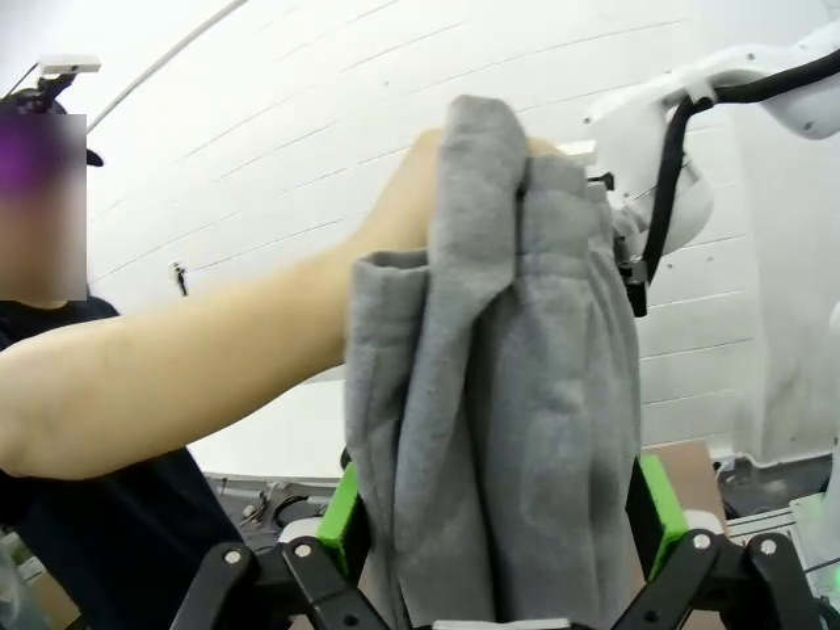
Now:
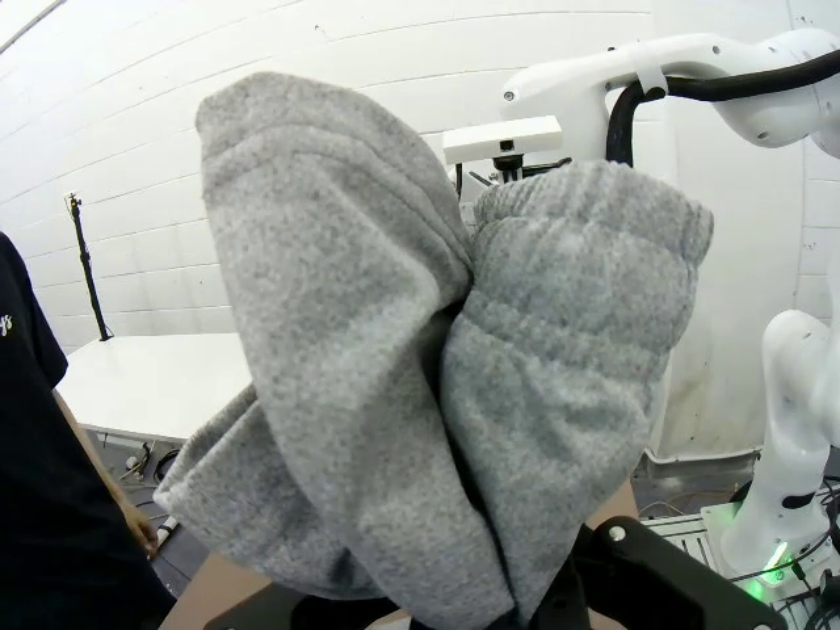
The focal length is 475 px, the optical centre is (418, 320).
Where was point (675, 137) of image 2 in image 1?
[736, 140]
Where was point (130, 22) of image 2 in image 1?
[206, 99]
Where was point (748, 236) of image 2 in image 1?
[822, 227]
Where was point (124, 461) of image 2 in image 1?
[241, 509]
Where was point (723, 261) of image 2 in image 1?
[802, 256]
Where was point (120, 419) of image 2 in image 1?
[241, 464]
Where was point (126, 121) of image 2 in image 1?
[217, 191]
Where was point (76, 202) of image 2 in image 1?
[180, 271]
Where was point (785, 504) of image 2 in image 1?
out of view
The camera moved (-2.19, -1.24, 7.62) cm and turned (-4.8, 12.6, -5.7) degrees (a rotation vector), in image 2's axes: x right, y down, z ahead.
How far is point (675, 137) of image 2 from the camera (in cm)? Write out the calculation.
Same point in image 1: (736, 140)
Lens distortion: too large to triangulate
Depth ≈ 133.4 cm
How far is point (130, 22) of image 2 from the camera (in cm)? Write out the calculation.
Same point in image 1: (206, 99)
Lens distortion: too large to triangulate
Depth ≈ 148.3 cm
